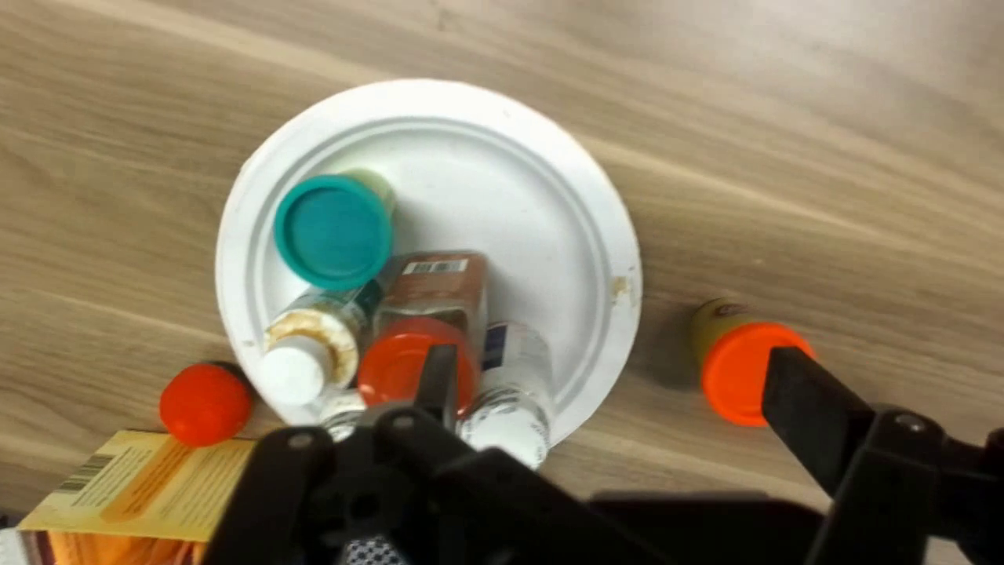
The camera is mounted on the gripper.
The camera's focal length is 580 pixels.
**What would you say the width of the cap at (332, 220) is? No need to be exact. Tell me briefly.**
About 5 centimeters, judging by the image.

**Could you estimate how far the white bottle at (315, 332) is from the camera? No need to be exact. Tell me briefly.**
Depth: 24 centimeters.

